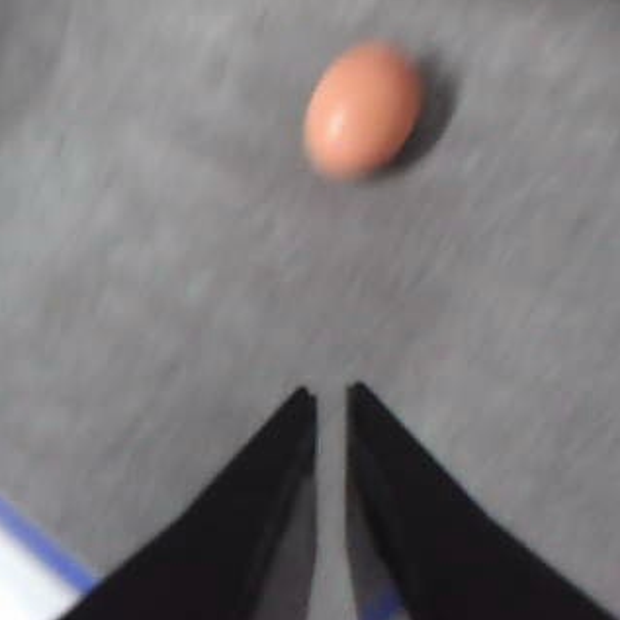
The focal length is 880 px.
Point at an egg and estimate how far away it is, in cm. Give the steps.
Pixel: (364, 100)
Edges: (321, 173), (402, 51)
Apparent size = sqrt((402 - 321)^2 + (173 - 51)^2) = 146 px
Physical size ≈ 6.1 cm
Distance from the camera = focal length * physical size / apparent size = 880 * 6.1 / 146 = 36.8 cm
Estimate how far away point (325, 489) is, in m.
0.32
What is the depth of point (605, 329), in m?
0.31
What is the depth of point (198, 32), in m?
0.46
